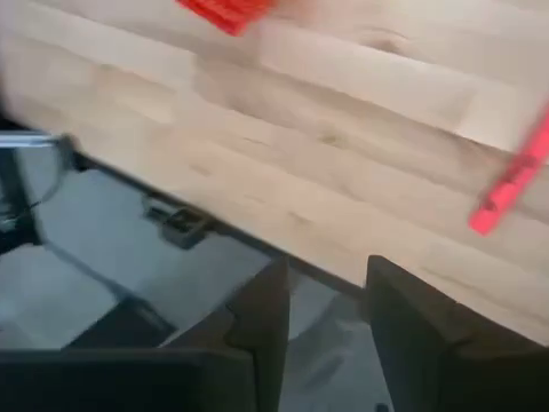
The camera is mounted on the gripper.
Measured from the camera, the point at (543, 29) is 231 millimeters away.
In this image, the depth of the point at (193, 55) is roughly 389 millimeters.
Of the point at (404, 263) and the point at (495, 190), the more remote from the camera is the point at (404, 263).
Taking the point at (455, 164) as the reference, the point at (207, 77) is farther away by 94 millimeters.
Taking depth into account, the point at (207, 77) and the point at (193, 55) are 26 millimeters apart.
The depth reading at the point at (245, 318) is 67 millimeters.
